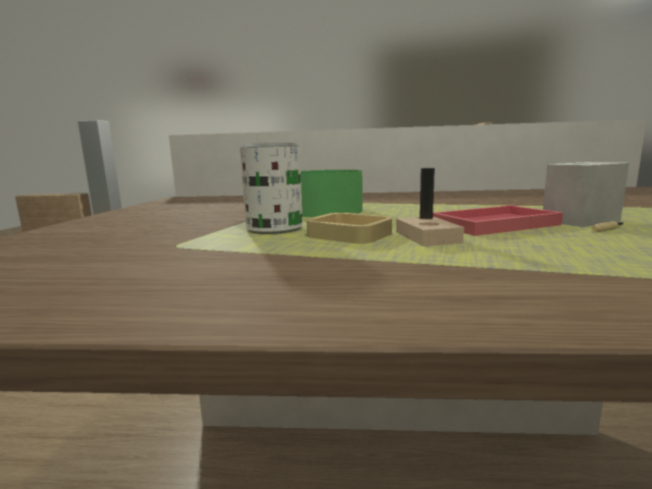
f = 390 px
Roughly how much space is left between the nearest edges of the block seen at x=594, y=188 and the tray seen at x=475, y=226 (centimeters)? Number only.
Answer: 0.6
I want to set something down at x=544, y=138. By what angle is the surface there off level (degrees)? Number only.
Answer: 90
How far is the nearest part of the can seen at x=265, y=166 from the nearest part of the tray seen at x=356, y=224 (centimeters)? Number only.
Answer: 2.5
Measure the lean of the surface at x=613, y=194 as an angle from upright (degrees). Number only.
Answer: 0
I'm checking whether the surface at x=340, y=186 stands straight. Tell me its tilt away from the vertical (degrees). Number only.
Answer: 0
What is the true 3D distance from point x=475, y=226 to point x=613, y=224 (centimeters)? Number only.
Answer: 16.5
